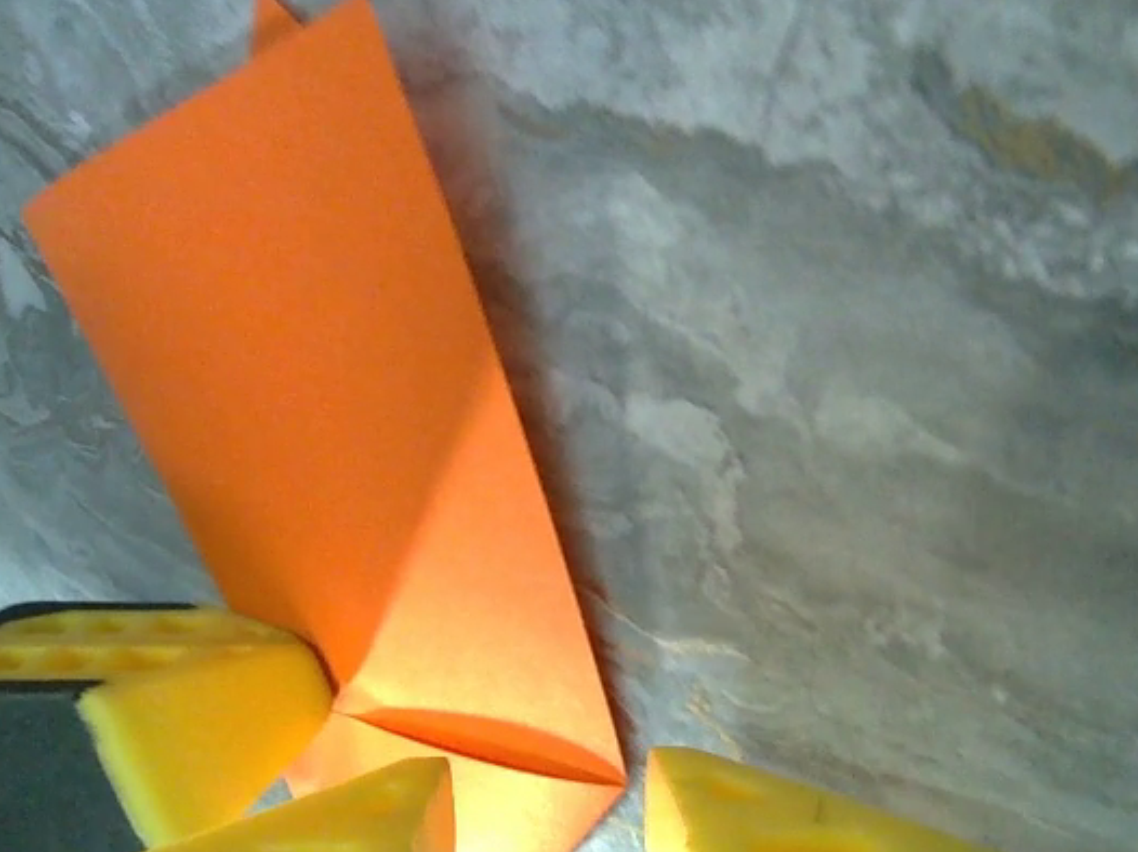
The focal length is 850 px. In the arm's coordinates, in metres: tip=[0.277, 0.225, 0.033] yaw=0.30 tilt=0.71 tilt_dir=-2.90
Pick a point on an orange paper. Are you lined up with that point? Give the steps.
Orange paper: pixel (258, 264)
Spot straight below the gripper: (647, 705)
Offset right in the image ≈ -0.060 m
Offset up in the image ≈ 0.051 m
Image right, in the arm's axes = (cos(yaw), sin(yaw)) = (cos(0.30), sin(0.30)) = (0.955, 0.296)
Image up, in the arm's axes = (-sin(yaw), cos(yaw)) = (-0.296, 0.955)
Move = offset right × image right + offset up × image up = -0.060 × (0.955, 0.296) + 0.051 × (-0.296, 0.955) = (-0.072, 0.031) m
Target = tip + move = (0.277, 0.225) + (-0.072, 0.031) = (0.205, 0.256) m
Length of the move = √((-0.072)² + 0.031²) = 0.078 m
Lined up (within 0.02 m)? 0.078 ≥ 0.02, so no
